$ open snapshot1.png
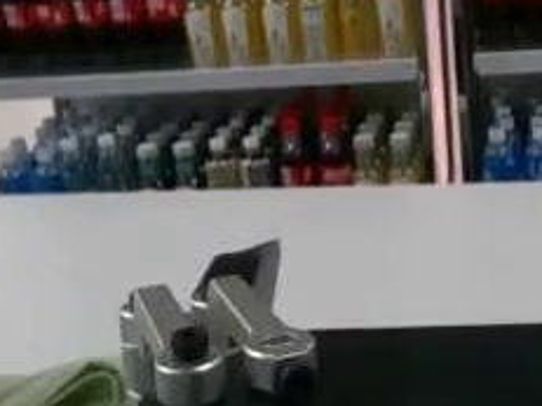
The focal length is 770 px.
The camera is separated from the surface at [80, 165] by 1.6 m.
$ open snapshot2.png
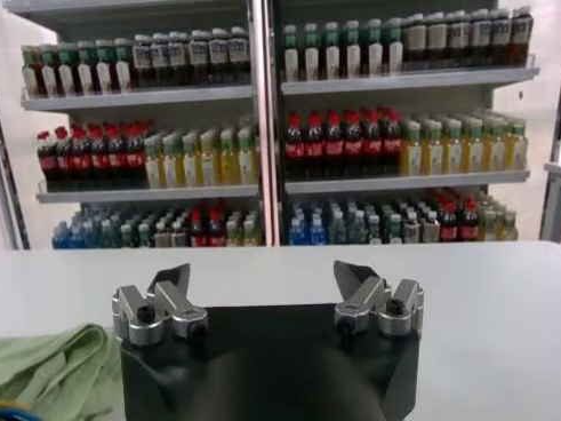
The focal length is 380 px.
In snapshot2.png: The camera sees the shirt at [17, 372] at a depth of 0.3 m.
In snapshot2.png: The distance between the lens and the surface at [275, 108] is 1.3 m.
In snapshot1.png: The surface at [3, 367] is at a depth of 0.5 m.
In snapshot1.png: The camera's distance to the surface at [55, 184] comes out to 1.7 m.
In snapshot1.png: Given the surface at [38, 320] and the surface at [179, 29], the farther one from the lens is the surface at [179, 29].
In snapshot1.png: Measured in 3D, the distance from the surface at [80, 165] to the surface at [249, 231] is 1.1 m.
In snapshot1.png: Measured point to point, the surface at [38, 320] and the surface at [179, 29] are 1.1 m apart.
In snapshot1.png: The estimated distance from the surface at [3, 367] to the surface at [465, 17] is 1.0 m.
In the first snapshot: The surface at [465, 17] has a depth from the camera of 1.3 m.
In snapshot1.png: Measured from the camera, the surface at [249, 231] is 0.6 m away.
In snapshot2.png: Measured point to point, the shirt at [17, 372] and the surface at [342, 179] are 1.2 m apart.
